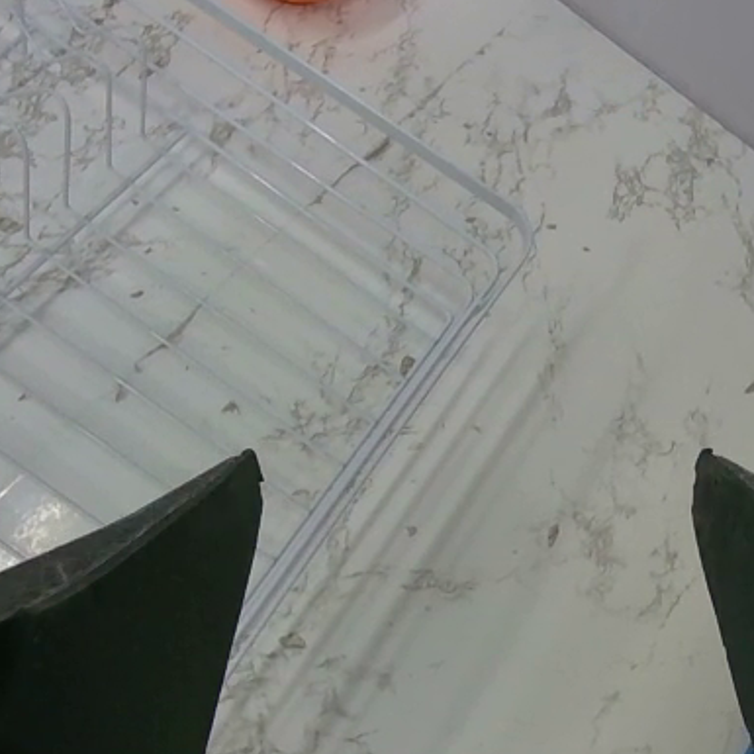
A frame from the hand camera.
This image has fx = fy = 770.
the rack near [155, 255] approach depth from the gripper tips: 25.5 cm
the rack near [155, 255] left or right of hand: left
